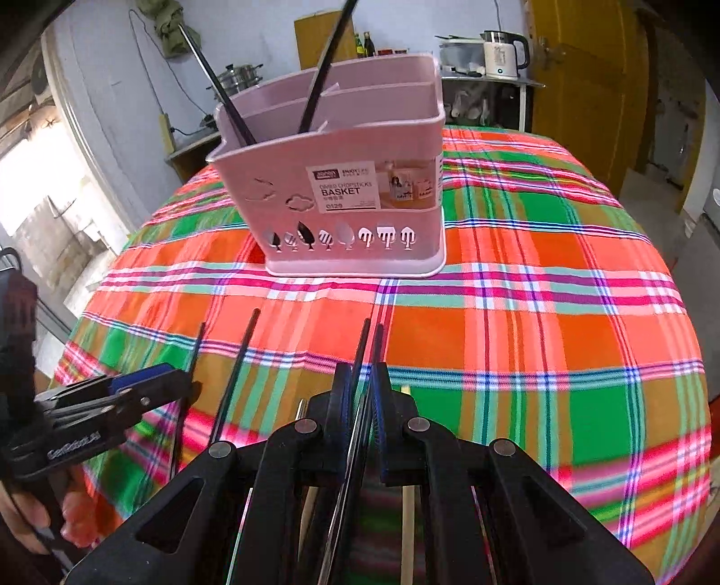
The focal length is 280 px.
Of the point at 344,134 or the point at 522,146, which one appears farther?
the point at 522,146

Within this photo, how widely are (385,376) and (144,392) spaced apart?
0.146 m

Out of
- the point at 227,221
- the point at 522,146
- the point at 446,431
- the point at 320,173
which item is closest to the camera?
the point at 446,431

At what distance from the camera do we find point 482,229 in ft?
0.671

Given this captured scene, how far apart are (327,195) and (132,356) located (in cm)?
23.5

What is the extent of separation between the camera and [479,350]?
14.6 cm

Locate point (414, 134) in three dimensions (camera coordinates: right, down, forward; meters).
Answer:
(0.027, -0.080, 0.113)

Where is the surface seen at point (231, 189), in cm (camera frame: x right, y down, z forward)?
(-8.4, -7.5, 16.0)

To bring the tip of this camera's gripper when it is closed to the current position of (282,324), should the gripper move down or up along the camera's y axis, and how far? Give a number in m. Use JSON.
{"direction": "up", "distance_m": 0.021}

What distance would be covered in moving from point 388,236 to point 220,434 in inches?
6.55

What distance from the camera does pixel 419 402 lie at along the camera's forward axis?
137mm

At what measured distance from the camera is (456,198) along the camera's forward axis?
0.231 meters

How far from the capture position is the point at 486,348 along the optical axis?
146mm

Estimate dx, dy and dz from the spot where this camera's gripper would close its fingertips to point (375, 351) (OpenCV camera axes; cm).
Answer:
(0.9, -0.8, 3.1)

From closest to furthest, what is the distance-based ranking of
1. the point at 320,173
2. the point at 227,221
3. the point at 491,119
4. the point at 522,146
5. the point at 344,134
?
the point at 344,134 → the point at 320,173 → the point at 227,221 → the point at 522,146 → the point at 491,119

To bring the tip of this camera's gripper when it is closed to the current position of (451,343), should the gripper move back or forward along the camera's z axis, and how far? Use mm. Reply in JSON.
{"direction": "forward", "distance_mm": 24}

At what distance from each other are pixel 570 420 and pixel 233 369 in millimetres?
209

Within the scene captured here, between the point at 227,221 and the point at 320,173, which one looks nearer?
the point at 320,173

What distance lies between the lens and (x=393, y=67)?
0.145m

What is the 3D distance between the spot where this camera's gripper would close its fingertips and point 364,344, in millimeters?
37

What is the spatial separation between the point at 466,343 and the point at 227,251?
22.8 centimetres

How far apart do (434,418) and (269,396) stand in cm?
9.6

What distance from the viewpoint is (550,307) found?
5.85 inches

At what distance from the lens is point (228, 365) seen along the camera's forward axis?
0.174 meters

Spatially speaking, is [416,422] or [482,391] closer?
[416,422]

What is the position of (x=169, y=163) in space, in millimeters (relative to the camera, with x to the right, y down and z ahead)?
(-980, -722, 1063)

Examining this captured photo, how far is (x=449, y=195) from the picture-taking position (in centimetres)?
23.5
